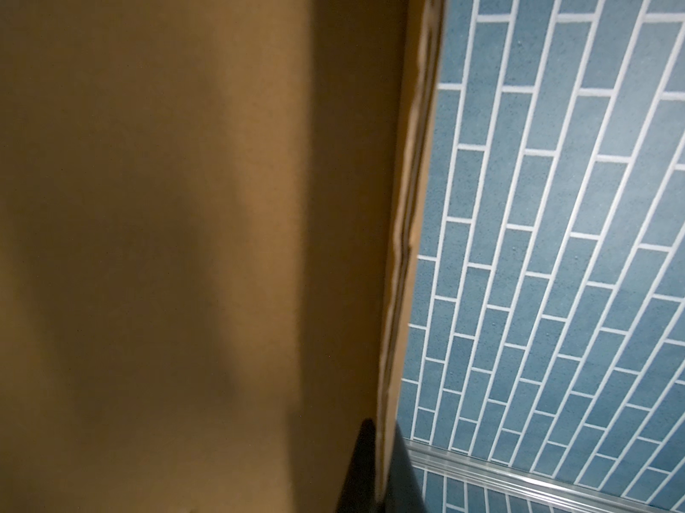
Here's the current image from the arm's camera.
Operator: Measure the point at [502, 25] to the point at [648, 275], straight line. (Unit: cm) Just the number.
Robot: 35.2
Operator: Measure the point at [573, 109] to the point at [613, 393], straight line. (Unit: cm) Just the number.
Robot: 42.2
Operator: Measure the point at [599, 210] to the point at [677, 397], straight line. (Unit: cm) Just the number.
Robot: 32.6
Operator: Depth of the point at [502, 25] from the viewer, in cm? Just the number.
Robot: 31.5
Operator: Can you see whether the point at [442, 327] or the point at [599, 210] is farther from the camera?
Robot: point at [442, 327]
Operator: depth of the point at [648, 275]
(Unit: cm) Just the number.
Robot: 34.1
Operator: What depth would a depth sensor at the camera report for the point at [573, 109], in cm? Just the number.
Robot: 31.4
